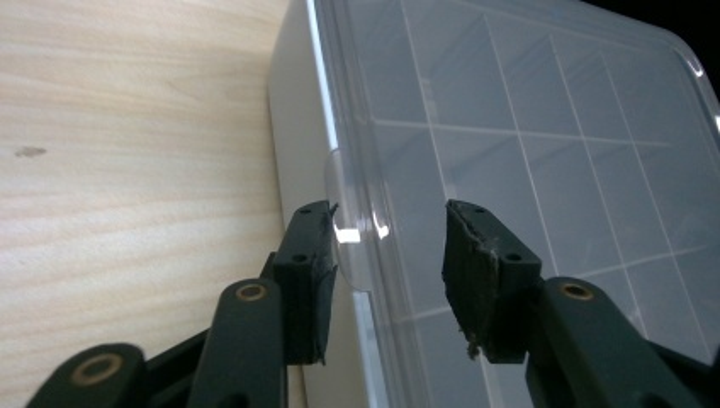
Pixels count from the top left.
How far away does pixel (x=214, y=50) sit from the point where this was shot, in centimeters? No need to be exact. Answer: About 19 centimeters.
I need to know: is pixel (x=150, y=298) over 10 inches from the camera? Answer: No.
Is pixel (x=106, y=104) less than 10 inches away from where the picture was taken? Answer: Yes.
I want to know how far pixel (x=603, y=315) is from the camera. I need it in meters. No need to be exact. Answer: About 0.06 meters.
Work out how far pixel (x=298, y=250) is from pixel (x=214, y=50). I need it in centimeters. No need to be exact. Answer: About 16 centimeters.
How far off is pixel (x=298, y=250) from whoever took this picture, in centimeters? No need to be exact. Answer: About 8 centimeters.
